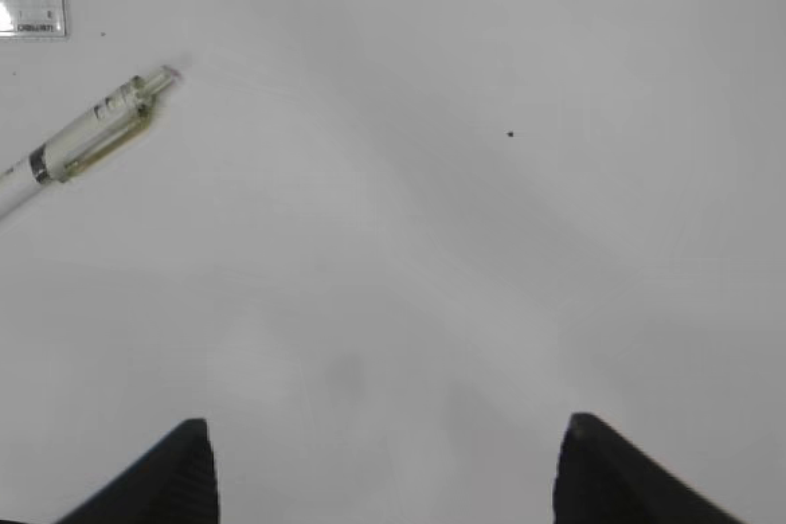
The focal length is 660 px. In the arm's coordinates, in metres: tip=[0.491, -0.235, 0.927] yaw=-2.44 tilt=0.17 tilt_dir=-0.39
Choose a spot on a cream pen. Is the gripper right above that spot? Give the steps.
Cream pen: pixel (57, 147)
Going straight down, the gripper lands at: (402, 264)
Gap right in the image ≈ -0.126 m
Gap up in the image ≈ 0.045 m
Image right, in the arm's axes = (cos(yaw), sin(yaw)) = (cos(-2.44), sin(-2.44)) = (-0.764, -0.645)
Image up, in the arm's axes = (-sin(yaw), cos(yaw)) = (0.645, -0.764)
Move = gap right · image right + gap up · image up = -0.126 · (-0.764, -0.645) + 0.045 · (0.645, -0.764) = (0.125, 0.047) m
New position = tip + move = (0.491, -0.235) + (0.125, 0.047) = (0.616, -0.188) m
Distance to move = √(0.125² + 0.047²) = 0.134 m
Lined up (within 0.02 m)? 0.134 ≥ 0.02, so no
